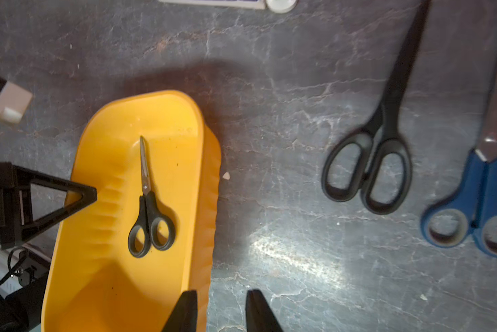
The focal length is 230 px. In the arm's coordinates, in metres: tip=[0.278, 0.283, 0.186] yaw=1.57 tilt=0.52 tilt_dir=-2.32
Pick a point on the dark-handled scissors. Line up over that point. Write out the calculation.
Dark-handled scissors: at (383, 119)
Where the gripper would land: (279, 207)
Error right in the image ≈ 0.089 m
Error up in the image ≈ 0.086 m
Image right, in the arm's axes = (cos(yaw), sin(yaw)) = (cos(1.57), sin(1.57)) = (0.001, 1.000)
Image up, in the arm's axes = (-sin(yaw), cos(yaw)) = (-1.000, 0.001)
Move = error right × image right + error up × image up = 0.089 × (0.001, 1.000) + 0.086 × (-1.000, 0.001) = (-0.086, 0.089) m
Goal = tip + move = (0.278, 0.283) + (-0.086, 0.089) = (0.192, 0.372) m
Distance to move = √((-0.086)² + 0.089²) = 0.124 m
Lined up before moving (within 0.02 m)? 0.124 ≥ 0.02, so no
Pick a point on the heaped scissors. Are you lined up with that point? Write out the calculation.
Heaped scissors: at (476, 204)
Where the gripper would land: (279, 207)
Error right in the image ≈ 0.159 m
Error up in the image ≈ 0.019 m
Image right, in the arm's axes = (cos(yaw), sin(yaw)) = (cos(1.57), sin(1.57)) = (0.001, 1.000)
Image up, in the arm's axes = (-sin(yaw), cos(yaw)) = (-1.000, 0.001)
Move = error right × image right + error up × image up = 0.159 × (0.001, 1.000) + 0.019 × (-1.000, 0.001) = (-0.019, 0.159) m
Goal = tip + move = (0.278, 0.283) + (-0.019, 0.159) = (0.259, 0.442) m
Distance to move = √((-0.019)² + 0.159²) = 0.160 m
Lined up (within 0.02 m)? 0.160 ≥ 0.02, so no
